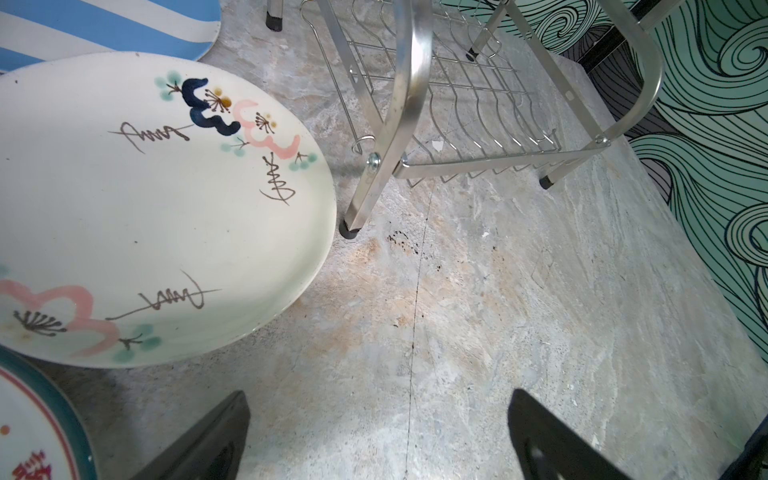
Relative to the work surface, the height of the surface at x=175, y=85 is 1.5 centimetres.
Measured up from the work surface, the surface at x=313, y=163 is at 1.8 centimetres.
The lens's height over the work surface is 19.3 centimetres.
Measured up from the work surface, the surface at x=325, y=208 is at 1.9 centimetres.
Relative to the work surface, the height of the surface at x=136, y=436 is 0.0 centimetres.
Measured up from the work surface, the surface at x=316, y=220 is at 1.6 centimetres.
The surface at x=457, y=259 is 0.0 centimetres above the work surface.
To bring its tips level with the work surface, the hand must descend 9.5 centimetres.
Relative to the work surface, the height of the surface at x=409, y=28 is 13.9 centimetres.
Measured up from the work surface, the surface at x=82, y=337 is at 1.8 centimetres.
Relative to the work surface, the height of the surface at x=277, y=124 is 1.6 centimetres.
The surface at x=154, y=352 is 2.1 centimetres above the work surface.
